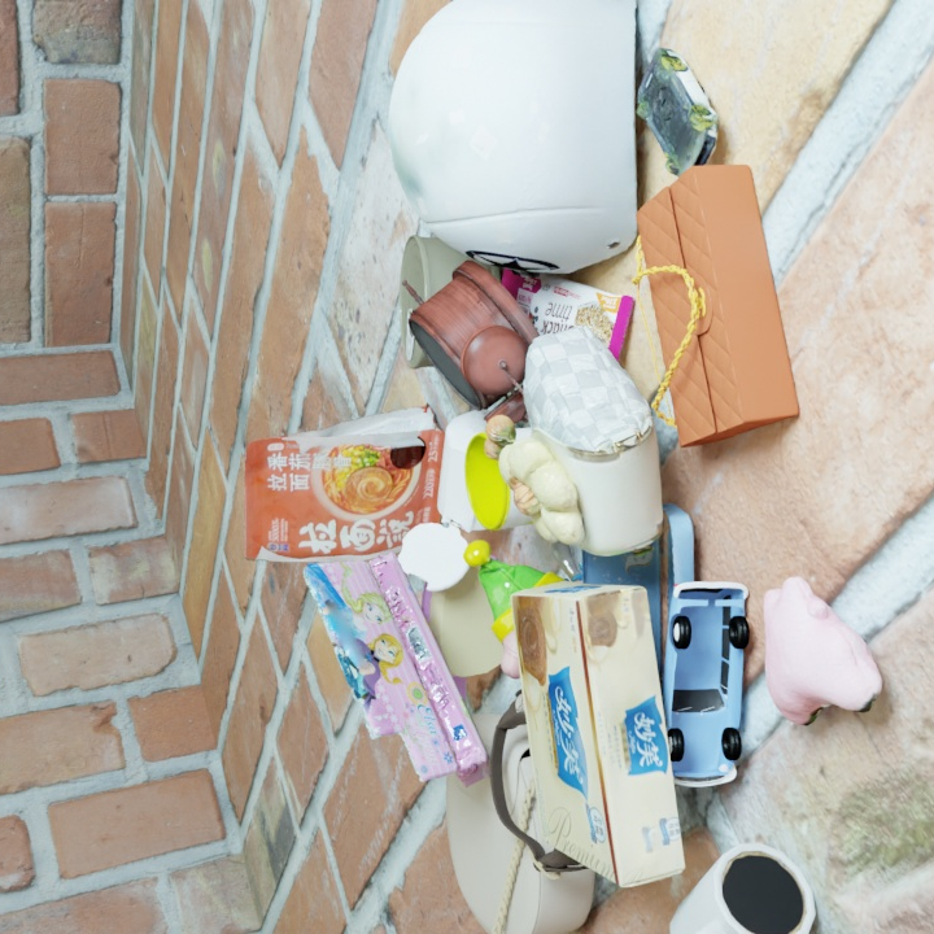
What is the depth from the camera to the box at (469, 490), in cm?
114.7
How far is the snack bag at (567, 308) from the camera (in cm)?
102.0
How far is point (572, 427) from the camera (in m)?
0.837
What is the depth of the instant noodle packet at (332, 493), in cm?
133.1
